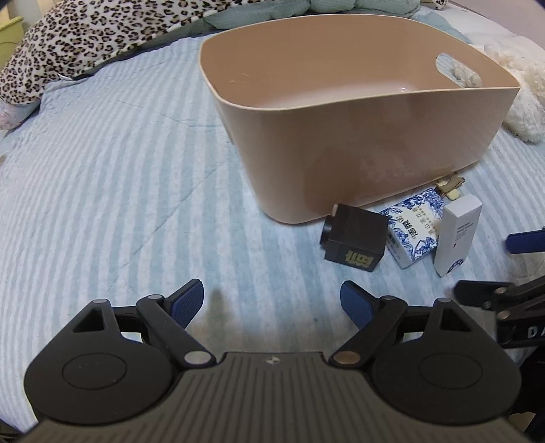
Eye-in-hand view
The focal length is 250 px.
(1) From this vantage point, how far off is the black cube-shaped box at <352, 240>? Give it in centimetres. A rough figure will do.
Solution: Around 16 centimetres.
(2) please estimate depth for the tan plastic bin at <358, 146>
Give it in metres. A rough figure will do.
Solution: Around 0.13 metres.
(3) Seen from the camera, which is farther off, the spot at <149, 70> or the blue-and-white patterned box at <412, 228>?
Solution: The spot at <149, 70> lies farther out.
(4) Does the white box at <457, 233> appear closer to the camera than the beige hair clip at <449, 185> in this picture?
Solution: Yes.
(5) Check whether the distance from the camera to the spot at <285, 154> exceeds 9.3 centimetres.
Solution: Yes.
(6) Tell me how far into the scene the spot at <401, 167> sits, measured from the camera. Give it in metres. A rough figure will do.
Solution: Close to 0.17 metres.
